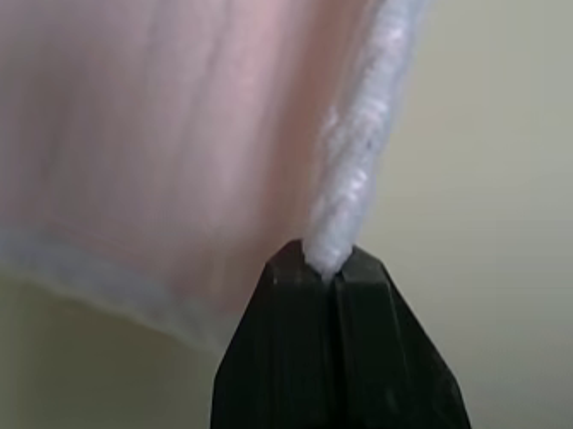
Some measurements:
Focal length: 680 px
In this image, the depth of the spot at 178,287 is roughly 6.4in.
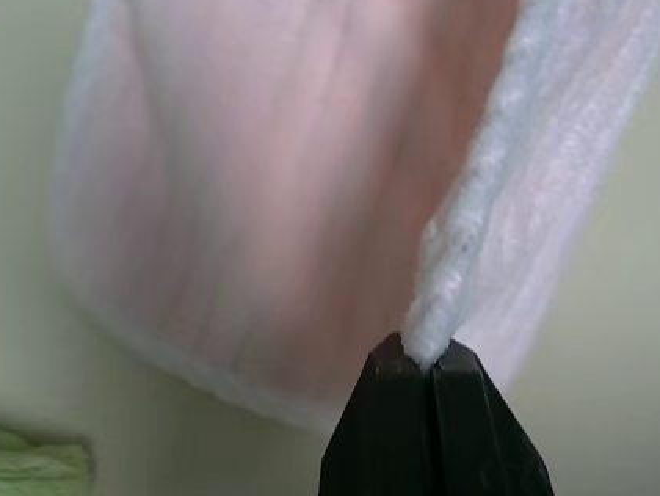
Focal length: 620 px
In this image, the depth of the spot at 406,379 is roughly 3.7in.
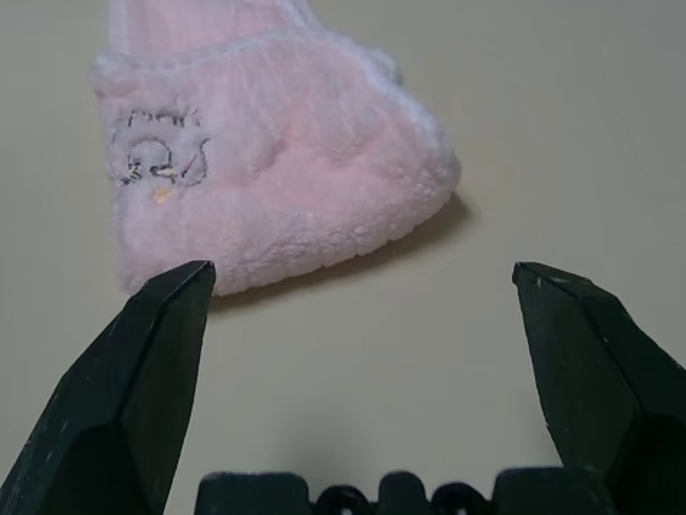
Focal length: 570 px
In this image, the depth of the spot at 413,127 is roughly 8.4in.
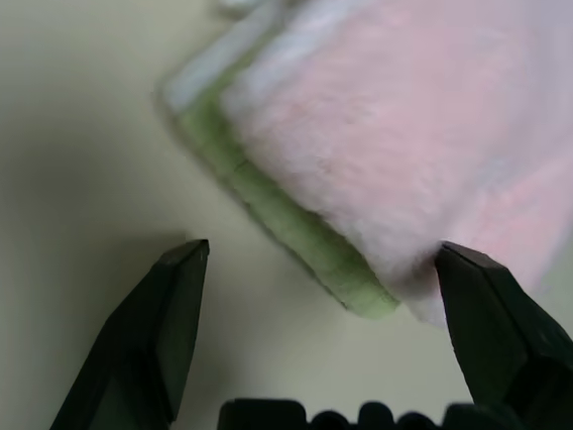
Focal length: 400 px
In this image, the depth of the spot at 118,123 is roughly 5.4in.
